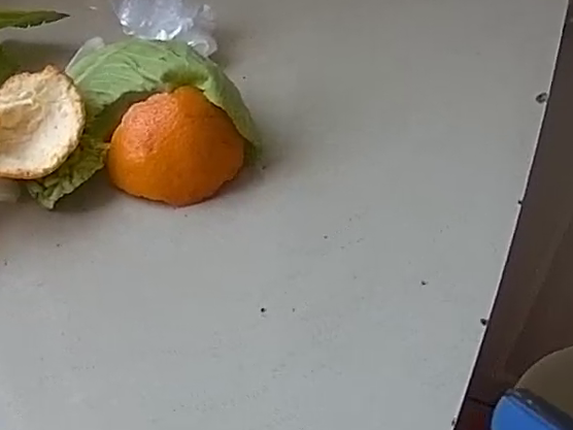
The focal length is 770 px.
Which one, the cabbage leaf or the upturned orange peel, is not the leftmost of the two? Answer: the cabbage leaf
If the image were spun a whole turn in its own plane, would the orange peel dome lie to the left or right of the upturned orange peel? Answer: right
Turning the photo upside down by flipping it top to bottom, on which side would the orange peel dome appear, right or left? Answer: left
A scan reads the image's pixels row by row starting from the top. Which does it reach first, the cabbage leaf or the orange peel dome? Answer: the cabbage leaf
